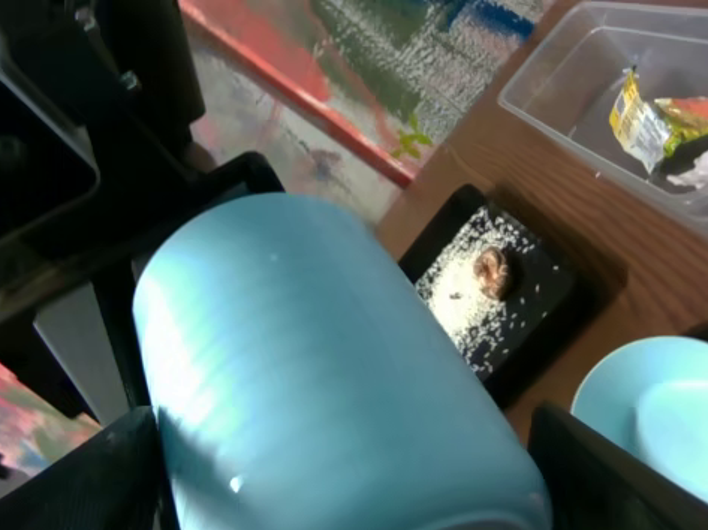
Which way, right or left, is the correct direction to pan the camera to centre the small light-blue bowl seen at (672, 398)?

right

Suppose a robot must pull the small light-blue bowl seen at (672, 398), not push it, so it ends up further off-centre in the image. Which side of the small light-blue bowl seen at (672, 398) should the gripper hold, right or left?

right

